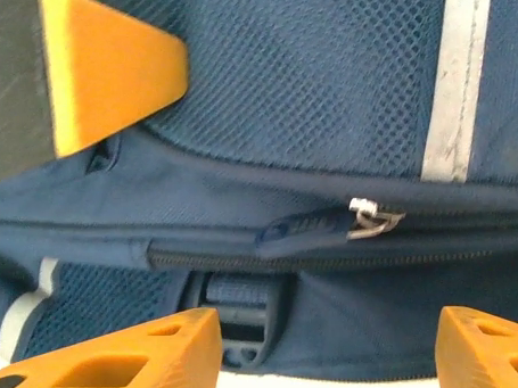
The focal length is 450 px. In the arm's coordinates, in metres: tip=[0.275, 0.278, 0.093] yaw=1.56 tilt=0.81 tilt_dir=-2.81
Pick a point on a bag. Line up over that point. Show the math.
Bag: pixel (403, 139)
Spot straight below the gripper: (391, 318)
Error right in the image: about 0.017 m
Error up in the image: about 0.043 m
Image right, in the arm's axes = (cos(yaw), sin(yaw)) = (cos(1.56), sin(1.56)) = (0.011, 1.000)
Image up, in the arm's axes = (-sin(yaw), cos(yaw)) = (-1.000, 0.011)
Move = error right * image right + error up * image up = 0.017 * (0.011, 1.000) + 0.043 * (-1.000, 0.011) = (-0.043, 0.017) m
New position = tip + move = (0.275, 0.278) + (-0.043, 0.017) = (0.232, 0.295) m
Distance to move = sqrt((-0.043)^2 + 0.017^2) = 0.046 m
Lined up to begin with (within 0.02 m)? 0.046 >= 0.02, so no
